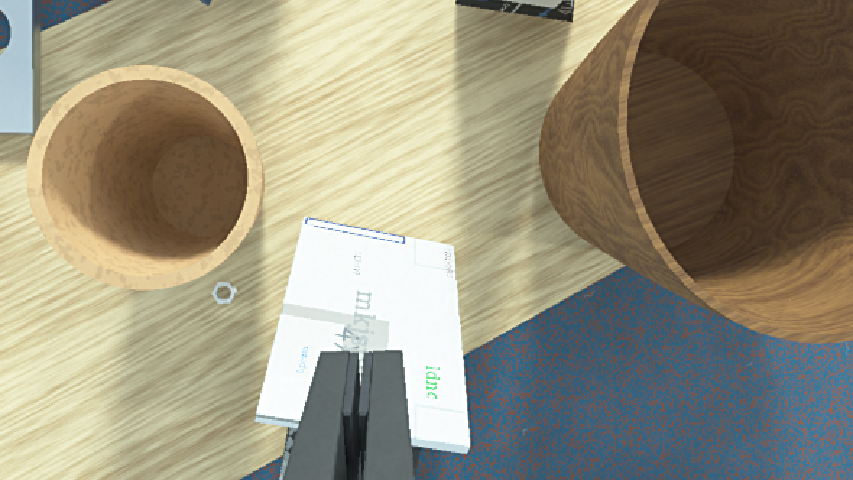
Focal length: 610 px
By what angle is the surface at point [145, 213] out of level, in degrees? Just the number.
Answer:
84
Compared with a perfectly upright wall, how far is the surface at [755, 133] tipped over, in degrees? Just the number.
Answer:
10
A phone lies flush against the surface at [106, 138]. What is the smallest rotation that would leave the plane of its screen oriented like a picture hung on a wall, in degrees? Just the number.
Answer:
5
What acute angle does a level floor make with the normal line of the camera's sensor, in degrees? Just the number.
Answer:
80
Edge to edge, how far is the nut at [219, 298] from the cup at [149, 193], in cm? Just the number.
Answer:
1.8
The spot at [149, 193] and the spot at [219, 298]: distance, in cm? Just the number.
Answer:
5.9
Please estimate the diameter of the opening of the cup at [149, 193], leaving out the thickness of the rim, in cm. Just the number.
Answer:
6.4
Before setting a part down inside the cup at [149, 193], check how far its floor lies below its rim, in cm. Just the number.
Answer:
9.5
